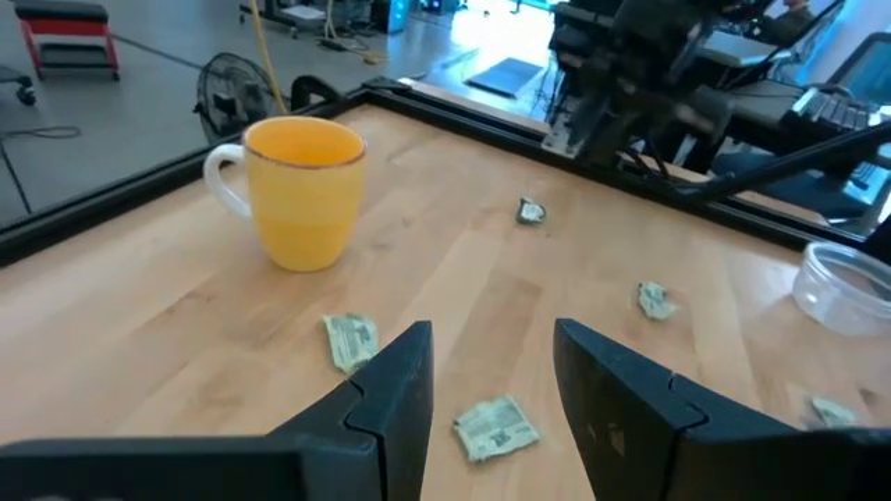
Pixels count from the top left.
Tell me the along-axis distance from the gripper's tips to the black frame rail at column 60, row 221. about 22.8 cm
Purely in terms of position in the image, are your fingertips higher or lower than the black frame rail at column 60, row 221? lower
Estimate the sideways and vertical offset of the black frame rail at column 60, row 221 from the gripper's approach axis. left by 30.5 cm, down by 3.6 cm
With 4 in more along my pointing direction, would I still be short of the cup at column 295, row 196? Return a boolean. true
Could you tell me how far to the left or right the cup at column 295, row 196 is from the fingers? left by 11.7 cm
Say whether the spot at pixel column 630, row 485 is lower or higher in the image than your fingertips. lower
